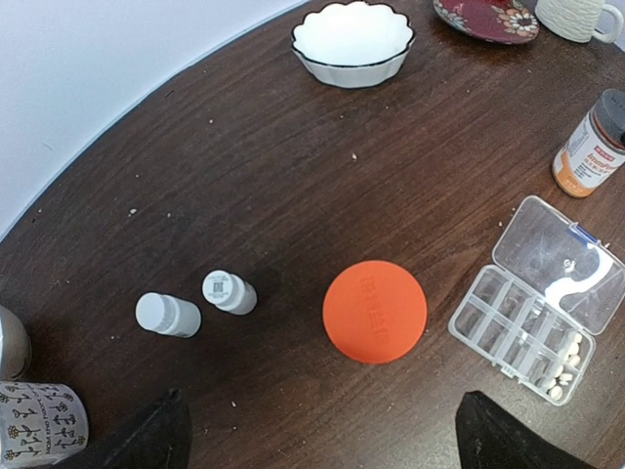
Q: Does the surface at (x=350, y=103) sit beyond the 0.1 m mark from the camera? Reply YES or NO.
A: YES
